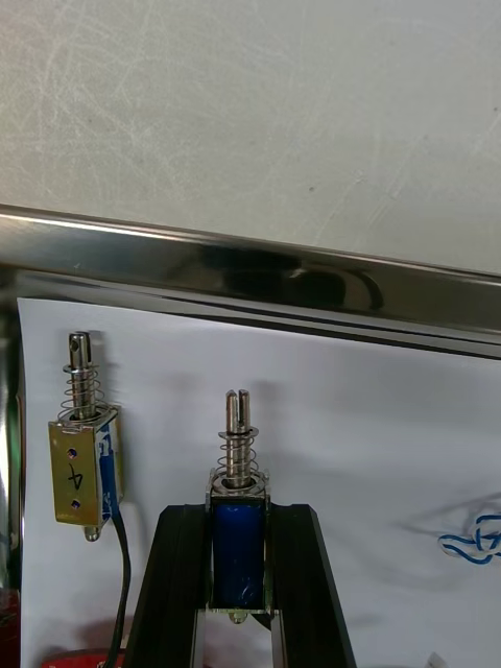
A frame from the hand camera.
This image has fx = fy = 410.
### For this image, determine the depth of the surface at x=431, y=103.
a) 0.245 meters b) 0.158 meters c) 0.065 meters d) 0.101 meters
d)

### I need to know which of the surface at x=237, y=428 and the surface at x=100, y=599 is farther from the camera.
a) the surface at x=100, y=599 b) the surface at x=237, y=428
a)

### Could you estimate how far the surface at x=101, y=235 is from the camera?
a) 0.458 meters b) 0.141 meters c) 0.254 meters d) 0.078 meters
d)

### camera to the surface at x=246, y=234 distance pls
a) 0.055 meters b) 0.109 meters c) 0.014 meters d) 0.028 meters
b)

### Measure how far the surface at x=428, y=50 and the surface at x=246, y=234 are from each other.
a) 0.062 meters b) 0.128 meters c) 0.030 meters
a)

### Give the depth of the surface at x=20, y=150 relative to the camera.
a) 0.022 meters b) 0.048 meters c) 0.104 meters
c)

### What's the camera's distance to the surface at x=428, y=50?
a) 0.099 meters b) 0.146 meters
a)

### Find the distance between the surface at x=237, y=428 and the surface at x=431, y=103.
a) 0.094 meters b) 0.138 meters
a)

